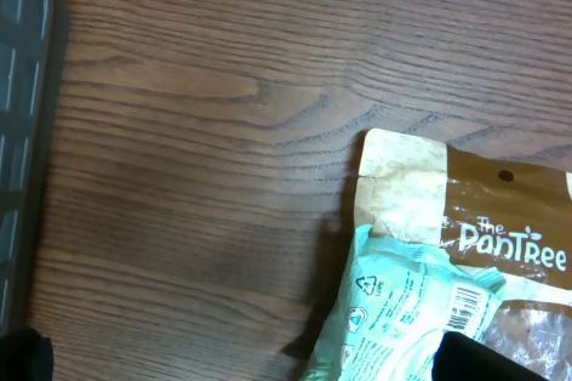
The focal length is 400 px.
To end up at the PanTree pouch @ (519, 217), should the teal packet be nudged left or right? right
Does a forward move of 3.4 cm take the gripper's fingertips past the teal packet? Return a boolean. false
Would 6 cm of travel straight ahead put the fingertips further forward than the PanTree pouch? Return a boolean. false
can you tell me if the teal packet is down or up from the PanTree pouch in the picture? down
